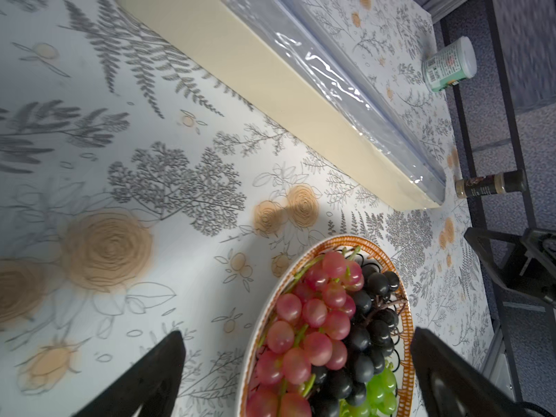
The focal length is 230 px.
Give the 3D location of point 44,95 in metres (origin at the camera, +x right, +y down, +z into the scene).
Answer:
(-0.120, -0.055, 0.132)

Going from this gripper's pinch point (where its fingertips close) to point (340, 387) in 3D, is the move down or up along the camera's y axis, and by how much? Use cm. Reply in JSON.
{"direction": "down", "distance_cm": 6.5}

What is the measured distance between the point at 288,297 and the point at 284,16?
6.88 inches

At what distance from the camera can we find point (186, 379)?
15.1 cm

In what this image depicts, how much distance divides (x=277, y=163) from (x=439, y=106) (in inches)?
17.94

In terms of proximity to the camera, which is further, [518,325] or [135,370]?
[518,325]

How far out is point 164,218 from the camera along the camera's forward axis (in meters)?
0.156

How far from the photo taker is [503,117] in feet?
1.531

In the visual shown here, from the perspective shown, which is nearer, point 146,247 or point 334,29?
point 146,247

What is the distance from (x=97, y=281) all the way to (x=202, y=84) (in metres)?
0.138

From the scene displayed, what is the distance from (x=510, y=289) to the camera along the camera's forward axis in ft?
0.892

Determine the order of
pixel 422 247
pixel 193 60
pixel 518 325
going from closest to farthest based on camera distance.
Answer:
pixel 193 60 < pixel 422 247 < pixel 518 325

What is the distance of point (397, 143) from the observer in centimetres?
21.5

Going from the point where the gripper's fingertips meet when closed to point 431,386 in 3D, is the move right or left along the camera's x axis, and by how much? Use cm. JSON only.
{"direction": "right", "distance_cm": 4.2}

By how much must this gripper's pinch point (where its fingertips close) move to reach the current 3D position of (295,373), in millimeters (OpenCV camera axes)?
(3, 42, 43)

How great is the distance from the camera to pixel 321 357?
0.146 meters

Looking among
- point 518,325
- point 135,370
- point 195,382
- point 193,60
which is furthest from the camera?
point 518,325

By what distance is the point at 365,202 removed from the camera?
28.0 centimetres

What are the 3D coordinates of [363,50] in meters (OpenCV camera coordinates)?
(0.120, -0.206, 0.316)

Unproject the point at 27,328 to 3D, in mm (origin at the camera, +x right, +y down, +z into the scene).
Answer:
(-116, 52, 119)

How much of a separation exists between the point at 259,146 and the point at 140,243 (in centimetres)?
11.0

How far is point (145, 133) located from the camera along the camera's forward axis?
6.11 inches

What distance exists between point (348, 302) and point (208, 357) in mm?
104

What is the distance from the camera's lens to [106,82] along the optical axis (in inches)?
5.79

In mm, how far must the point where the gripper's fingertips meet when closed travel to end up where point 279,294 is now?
65

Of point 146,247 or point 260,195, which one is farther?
point 260,195

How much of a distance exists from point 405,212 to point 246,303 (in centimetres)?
27.1
